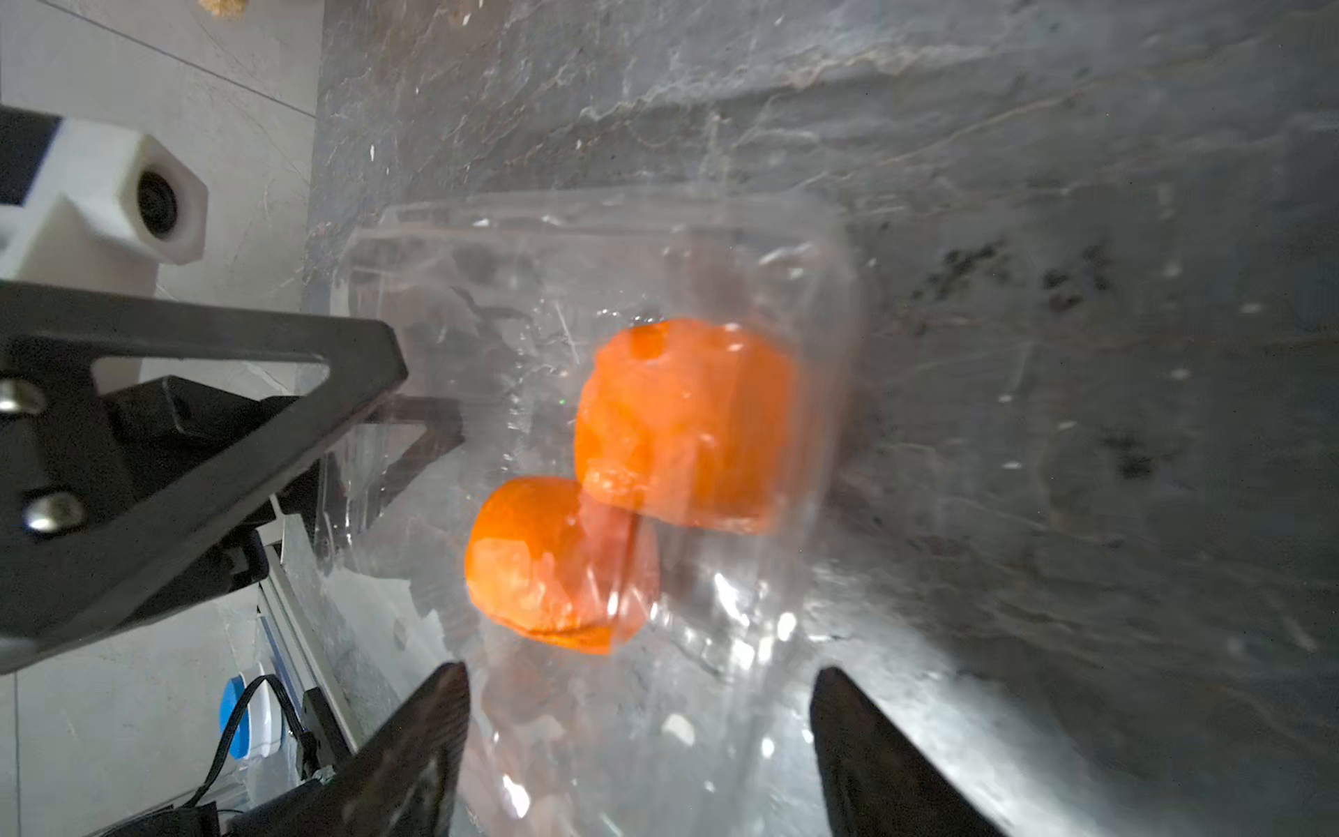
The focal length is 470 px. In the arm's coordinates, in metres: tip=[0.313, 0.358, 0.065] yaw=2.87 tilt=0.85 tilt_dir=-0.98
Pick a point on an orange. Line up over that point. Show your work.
Orange: at (560, 553)
Where the gripper would land: (758, 621)
Error right in the picture ≈ -0.036 m
Error up in the picture ≈ 0.019 m
Picture right, in the arm's axes = (cos(yaw), sin(yaw)) = (cos(2.87), sin(2.87)) = (-0.963, 0.268)
Picture up, in the arm's axes = (-sin(yaw), cos(yaw)) = (-0.268, -0.963)
Move = error right · picture right + error up · picture up = -0.036 · (-0.963, 0.268) + 0.019 · (-0.268, -0.963) = (0.030, -0.028) m
New position = tip + move = (0.313, 0.358) + (0.030, -0.028) = (0.343, 0.330) m
Distance to move = √(0.030² + (-0.028)²) = 0.041 m
Lined up before the move (within 0.02 m)? 0.041 ≥ 0.02, so no
